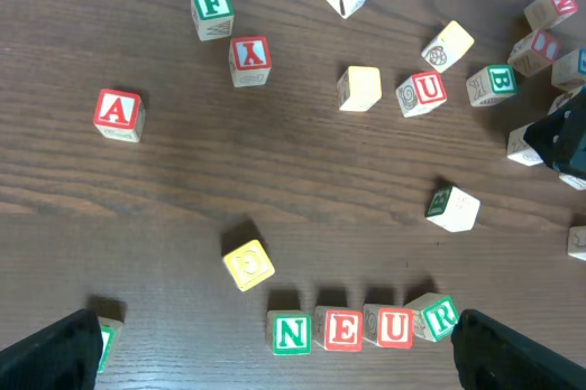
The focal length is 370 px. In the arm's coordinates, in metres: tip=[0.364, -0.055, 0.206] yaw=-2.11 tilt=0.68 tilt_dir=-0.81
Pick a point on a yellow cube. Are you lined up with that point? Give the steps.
Yellow cube: pixel (247, 262)
Going straight down, the gripper lands at: (217, 291)
Error right in the picture ≈ 0.019 m
Error up in the picture ≈ 0.023 m
Picture right, in the arm's axes = (cos(yaw), sin(yaw)) = (cos(-2.11), sin(-2.11)) = (-0.513, -0.858)
Picture up, in the arm's axes = (-sin(yaw), cos(yaw)) = (0.858, -0.513)
Move = error right · picture right + error up · picture up = 0.019 · (-0.513, -0.858) + 0.023 · (0.858, -0.513) = (0.010, -0.028) m
Goal = tip + move = (0.364, -0.055) + (0.010, -0.028) = (0.374, -0.083) m
Distance to move = √(0.010² + (-0.028)²) = 0.030 m
Lined up (within 0.02 m)? 0.030 ≥ 0.02, so no
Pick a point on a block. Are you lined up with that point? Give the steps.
Block: pixel (120, 113)
Going straight down, the gripper lands at: (217, 291)
Error right in the picture ≈ -0.081 m
Error up in the picture ≈ 0.134 m
Picture right, in the arm's axes = (cos(yaw), sin(yaw)) = (cos(-2.11), sin(-2.11)) = (-0.513, -0.858)
Picture up, in the arm's axes = (-sin(yaw), cos(yaw)) = (0.858, -0.513)
Move = error right · picture right + error up · picture up = -0.081 · (-0.513, -0.858) + 0.134 · (0.858, -0.513) = (0.157, 0.001) m
Goal = tip + move = (0.364, -0.055) + (0.157, 0.001) = (0.521, -0.054) m
Distance to move = √(0.157² + 0.001²) = 0.157 m
Lined up (within 0.02 m)? 0.157 ≥ 0.02, so no
